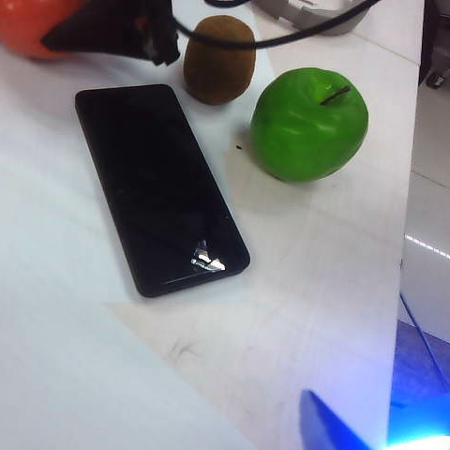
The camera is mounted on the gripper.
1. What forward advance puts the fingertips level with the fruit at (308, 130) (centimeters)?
Close to 21.9cm.
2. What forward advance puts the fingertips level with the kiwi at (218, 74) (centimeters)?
Close to 27.8cm.
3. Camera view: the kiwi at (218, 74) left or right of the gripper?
I'd say right.
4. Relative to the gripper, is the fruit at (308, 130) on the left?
No
